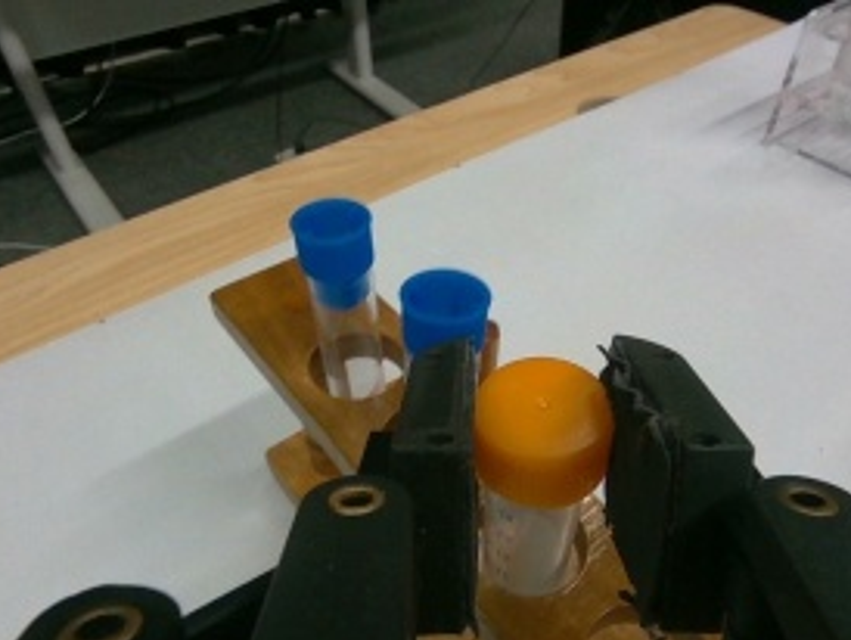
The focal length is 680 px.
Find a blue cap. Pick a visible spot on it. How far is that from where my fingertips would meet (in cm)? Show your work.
Where the fingertips would meet: at (540, 413), depth ≈ 11.2 cm
Blue cap: at (442, 293), depth ≈ 10.8 cm
Forward = object depth - fingertip depth = 10.8 - 11.2 = -0.4 cm
Right of the fingertips ≈ -1.6 cm
Down from the fingertips ≈ -1.9 cm
Distance = √(forward² + right² + down²) = √((-0.4)² + (-1.6)² + (-1.9)²) = 2.5 cm
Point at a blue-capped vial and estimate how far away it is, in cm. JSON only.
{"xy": [333, 222], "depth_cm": 13.6}
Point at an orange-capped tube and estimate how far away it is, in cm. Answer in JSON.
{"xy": [545, 427], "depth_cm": 8.6}
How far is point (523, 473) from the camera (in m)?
0.09
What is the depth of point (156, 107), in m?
1.68
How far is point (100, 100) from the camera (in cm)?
166.5
